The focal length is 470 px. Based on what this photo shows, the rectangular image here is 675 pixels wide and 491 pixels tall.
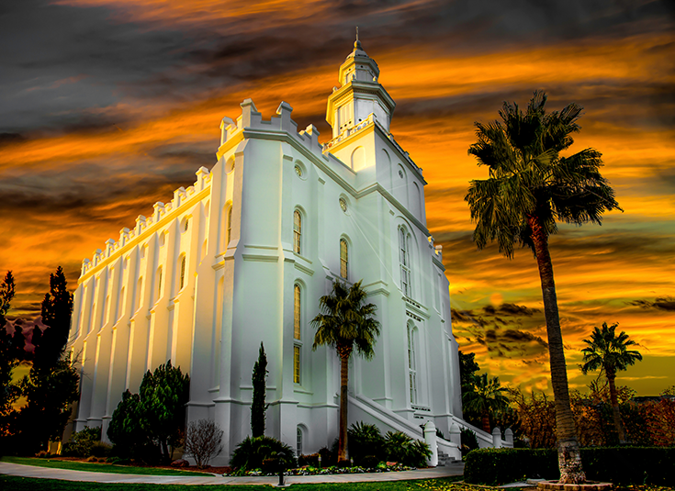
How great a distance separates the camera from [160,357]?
28.6 meters

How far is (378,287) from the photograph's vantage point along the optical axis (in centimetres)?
2755

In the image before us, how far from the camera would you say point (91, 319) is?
41.8 m

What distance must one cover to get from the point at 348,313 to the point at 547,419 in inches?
688

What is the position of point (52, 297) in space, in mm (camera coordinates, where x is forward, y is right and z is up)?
(40094, -24159, -4442)

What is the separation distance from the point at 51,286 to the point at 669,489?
43.6m

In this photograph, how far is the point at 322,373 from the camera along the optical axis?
22703 millimetres

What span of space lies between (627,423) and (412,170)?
29.1m

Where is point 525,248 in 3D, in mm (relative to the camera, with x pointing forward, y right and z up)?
(17438, 6948, -102)

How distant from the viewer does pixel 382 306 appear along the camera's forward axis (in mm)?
27344

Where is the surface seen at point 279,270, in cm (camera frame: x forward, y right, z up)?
(2250, -276, -118)

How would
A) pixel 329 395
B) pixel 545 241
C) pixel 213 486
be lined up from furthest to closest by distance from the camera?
pixel 329 395 > pixel 545 241 > pixel 213 486

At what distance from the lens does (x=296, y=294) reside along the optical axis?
2377 cm

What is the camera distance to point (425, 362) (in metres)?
31.2

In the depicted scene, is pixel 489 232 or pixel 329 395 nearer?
pixel 489 232

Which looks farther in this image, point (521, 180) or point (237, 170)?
point (237, 170)

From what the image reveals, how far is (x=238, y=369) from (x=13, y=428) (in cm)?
2092

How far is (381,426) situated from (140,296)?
70.4 ft

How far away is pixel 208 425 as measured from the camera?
19094 millimetres

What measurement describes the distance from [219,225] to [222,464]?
11638mm

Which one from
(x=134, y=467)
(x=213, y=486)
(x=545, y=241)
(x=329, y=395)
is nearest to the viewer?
(x=213, y=486)

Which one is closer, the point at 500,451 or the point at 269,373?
the point at 500,451

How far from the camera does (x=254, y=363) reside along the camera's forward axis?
67.1 ft
